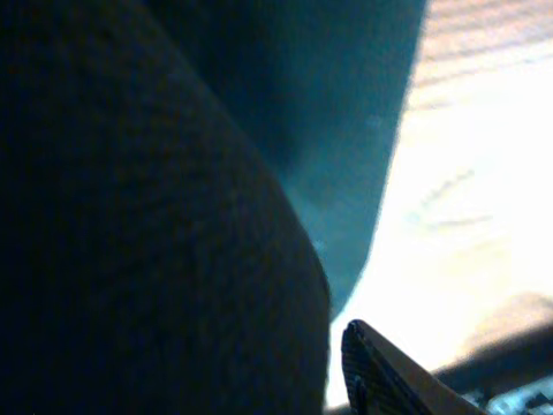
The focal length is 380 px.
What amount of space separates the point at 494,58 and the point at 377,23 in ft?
0.184

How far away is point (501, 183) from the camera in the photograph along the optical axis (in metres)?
0.191

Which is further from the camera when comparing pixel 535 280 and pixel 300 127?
pixel 535 280

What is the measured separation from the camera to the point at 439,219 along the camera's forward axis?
0.191 m

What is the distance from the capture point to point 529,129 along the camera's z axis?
0.577 ft

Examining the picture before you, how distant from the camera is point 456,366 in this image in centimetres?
28.8

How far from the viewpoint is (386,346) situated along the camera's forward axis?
0.077 m

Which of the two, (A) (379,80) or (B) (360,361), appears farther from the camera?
(A) (379,80)

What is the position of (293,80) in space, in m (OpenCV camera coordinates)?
(0.005, -0.043, 0.126)

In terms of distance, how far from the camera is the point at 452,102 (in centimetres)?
15.3

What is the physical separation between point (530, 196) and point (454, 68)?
0.100 metres

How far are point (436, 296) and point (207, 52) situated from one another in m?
0.192

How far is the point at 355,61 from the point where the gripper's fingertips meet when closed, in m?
0.097

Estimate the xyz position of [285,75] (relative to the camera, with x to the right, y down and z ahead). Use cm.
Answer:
(0.3, -4.4, 12.4)

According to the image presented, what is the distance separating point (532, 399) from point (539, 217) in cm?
17.6

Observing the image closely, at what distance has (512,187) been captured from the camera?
0.639 feet

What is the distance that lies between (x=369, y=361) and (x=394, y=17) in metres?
0.109

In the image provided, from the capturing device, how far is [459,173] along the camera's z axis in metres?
0.177

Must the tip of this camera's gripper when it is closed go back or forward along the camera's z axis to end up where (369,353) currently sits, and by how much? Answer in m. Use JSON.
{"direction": "back", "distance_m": 0.020}

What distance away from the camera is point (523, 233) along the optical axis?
0.722ft

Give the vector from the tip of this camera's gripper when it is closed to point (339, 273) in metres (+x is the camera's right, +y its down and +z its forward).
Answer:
(0.037, -0.001, 0.094)

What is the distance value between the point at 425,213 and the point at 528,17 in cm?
8.7

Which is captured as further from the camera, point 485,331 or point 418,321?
point 485,331

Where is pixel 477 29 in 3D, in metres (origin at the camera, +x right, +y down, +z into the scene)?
(0.073, -0.065, 0.139)

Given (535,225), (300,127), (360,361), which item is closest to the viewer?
(360,361)

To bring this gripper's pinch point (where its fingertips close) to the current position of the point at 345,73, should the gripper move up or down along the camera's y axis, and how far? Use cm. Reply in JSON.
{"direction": "up", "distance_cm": 8.1}

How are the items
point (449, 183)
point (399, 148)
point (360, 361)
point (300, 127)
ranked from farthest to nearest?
1. point (449, 183)
2. point (399, 148)
3. point (300, 127)
4. point (360, 361)
